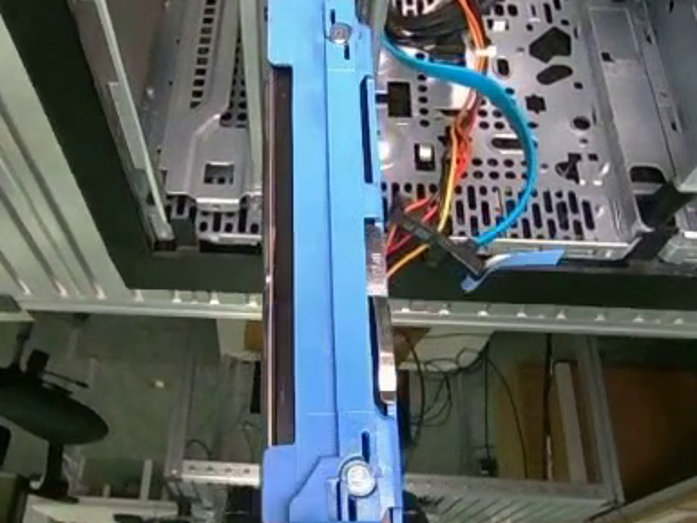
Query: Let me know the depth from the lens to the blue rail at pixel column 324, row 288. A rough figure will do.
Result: 146 millimetres
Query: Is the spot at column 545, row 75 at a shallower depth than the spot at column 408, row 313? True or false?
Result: true
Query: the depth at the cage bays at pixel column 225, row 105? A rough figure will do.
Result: 306 millimetres
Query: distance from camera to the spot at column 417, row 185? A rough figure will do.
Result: 314 millimetres
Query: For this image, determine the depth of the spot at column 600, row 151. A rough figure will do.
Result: 332 millimetres
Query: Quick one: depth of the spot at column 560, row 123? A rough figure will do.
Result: 339 millimetres
